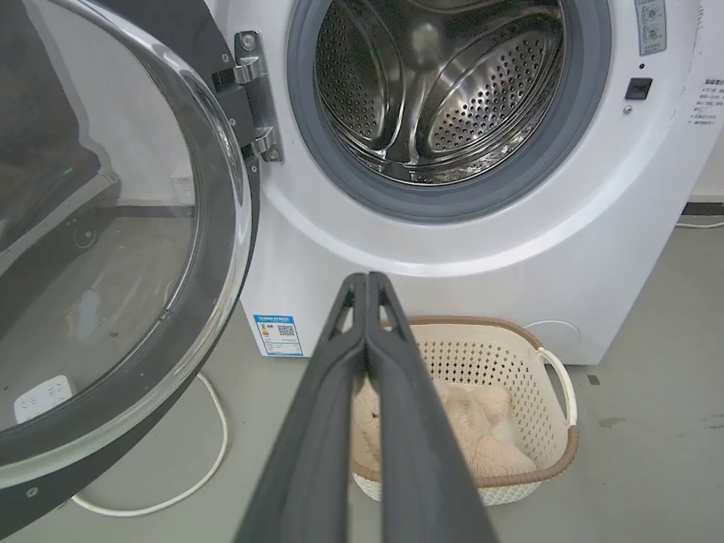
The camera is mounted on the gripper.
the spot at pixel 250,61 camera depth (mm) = 381
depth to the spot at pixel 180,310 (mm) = 344
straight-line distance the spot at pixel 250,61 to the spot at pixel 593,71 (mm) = 353
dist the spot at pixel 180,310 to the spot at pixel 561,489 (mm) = 554
